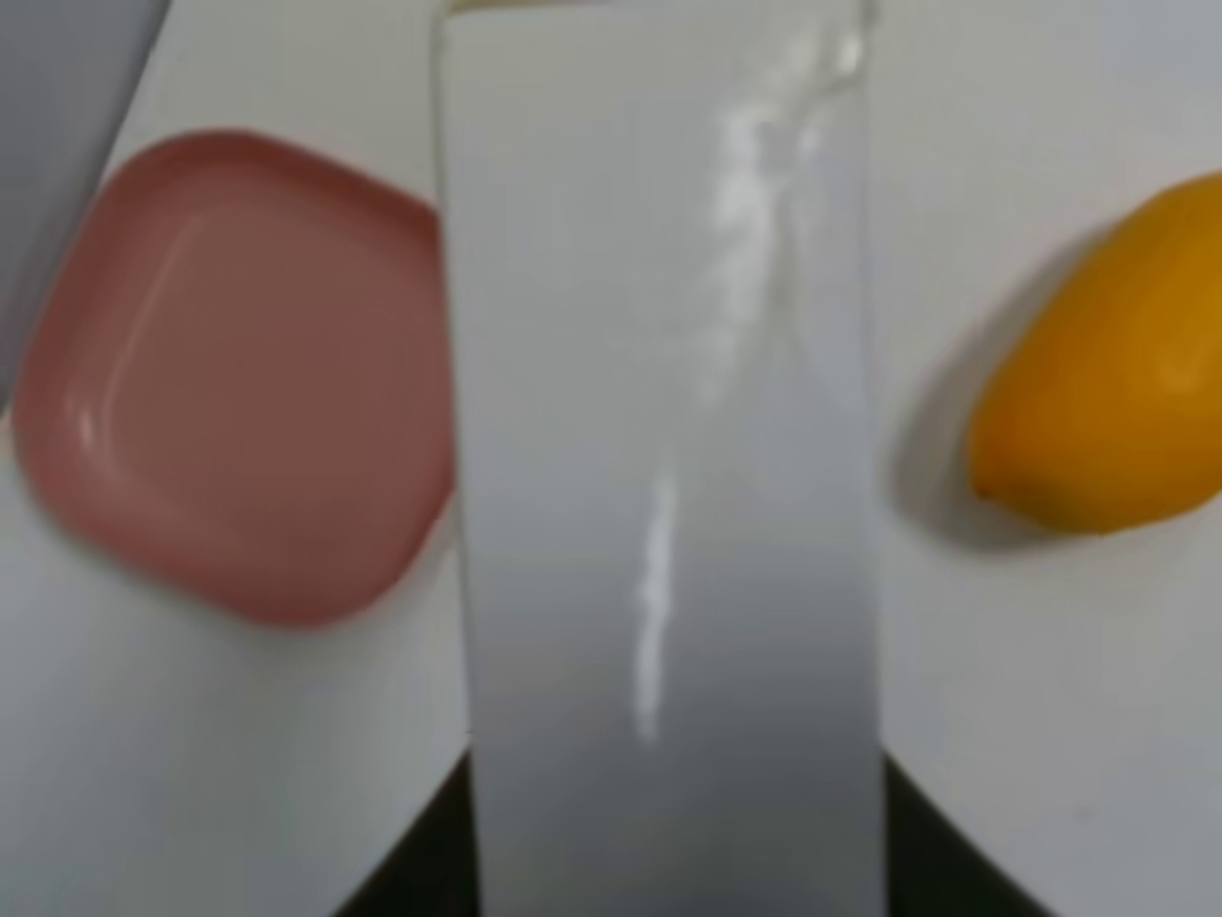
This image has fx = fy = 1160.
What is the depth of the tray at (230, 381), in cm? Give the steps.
True size ≈ 13.1 cm
Edges: (170, 583), (345, 168)
Size in pixels = √((345 - 170)² + (583 - 168)²) = 450 px
Distance = focal length · true size / size in pixels = 1160 · 13.1 / 450 = 33.8 cm
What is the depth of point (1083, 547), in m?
0.329
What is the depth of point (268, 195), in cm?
35.0
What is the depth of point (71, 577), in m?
0.339
